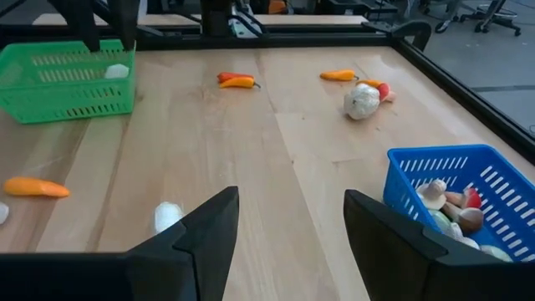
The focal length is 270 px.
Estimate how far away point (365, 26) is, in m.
0.583
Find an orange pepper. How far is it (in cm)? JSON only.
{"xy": [19, 186], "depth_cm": 24.8}
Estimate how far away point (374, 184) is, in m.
0.295
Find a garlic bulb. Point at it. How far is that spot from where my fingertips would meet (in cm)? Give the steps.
Where the fingertips would meet: at (296, 197), depth ≈ 10.9 cm
Garlic bulb: at (361, 99), depth ≈ 35.2 cm
Forward = object depth − fingertip depth = 35.2 − 10.9 = 24.3 cm
Right of the fingertips ≈ 10.9 cm
Down from the fingertips ≈ -8.6 cm
Straight-line distance = √(forward² + right² + down²) = √(24.3² + 10.9² + (-8.6)²) = 28.0 cm
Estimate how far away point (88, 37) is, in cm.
28.9
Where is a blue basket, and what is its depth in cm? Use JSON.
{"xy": [469, 165], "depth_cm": 27.1}
